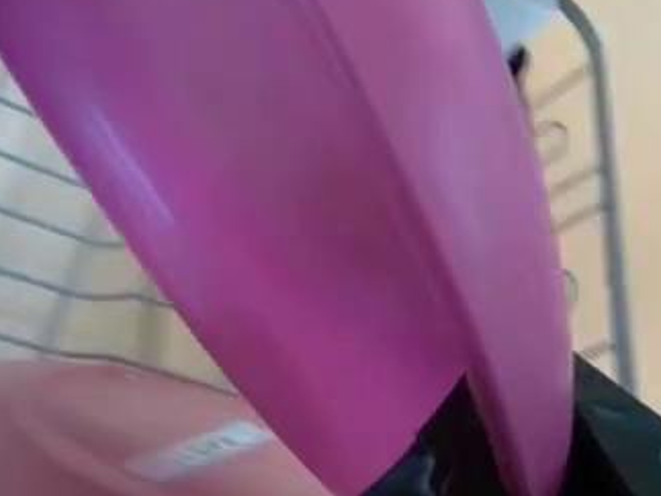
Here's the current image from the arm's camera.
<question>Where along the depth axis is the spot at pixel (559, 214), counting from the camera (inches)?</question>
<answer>20</answer>
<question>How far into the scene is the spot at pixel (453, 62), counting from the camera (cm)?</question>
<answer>7</answer>
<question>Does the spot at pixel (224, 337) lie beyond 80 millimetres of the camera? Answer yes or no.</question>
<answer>Yes.</answer>
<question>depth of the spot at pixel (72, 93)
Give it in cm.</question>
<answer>15</answer>
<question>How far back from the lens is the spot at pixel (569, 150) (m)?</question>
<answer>0.56</answer>
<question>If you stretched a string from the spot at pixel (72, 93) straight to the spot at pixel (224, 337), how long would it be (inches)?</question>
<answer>2</answer>
